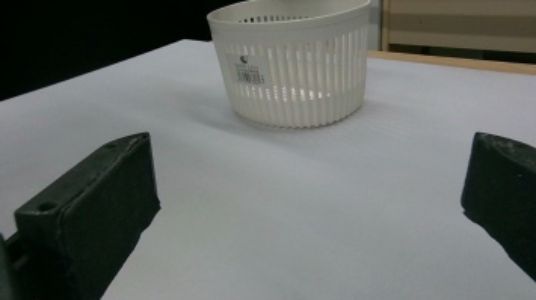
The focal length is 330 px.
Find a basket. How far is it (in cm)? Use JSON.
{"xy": [292, 42], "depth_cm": 26.5}
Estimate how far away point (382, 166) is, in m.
0.246
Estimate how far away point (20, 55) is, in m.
0.833
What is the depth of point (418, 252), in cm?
17.6
